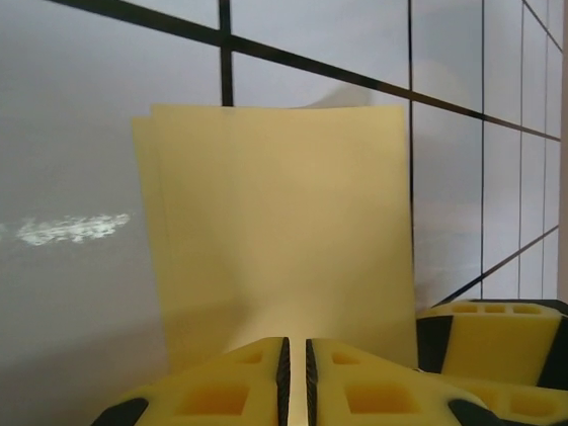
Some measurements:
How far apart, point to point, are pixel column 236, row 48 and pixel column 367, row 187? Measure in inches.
I get 2.8 inches.
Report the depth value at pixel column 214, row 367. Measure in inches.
Estimated at 2.9 inches.
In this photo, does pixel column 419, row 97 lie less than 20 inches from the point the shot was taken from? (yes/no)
yes
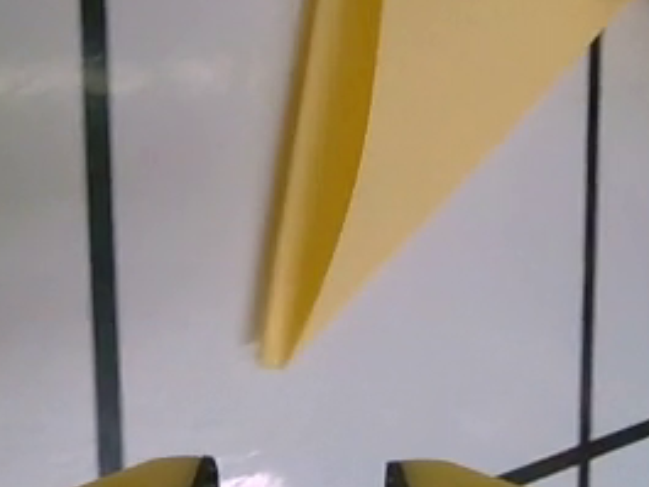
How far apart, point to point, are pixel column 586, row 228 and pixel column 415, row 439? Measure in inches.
I get 2.1 inches.
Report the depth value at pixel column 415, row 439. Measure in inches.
Estimated at 6.7 inches.
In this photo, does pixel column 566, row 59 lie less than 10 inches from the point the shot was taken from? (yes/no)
yes
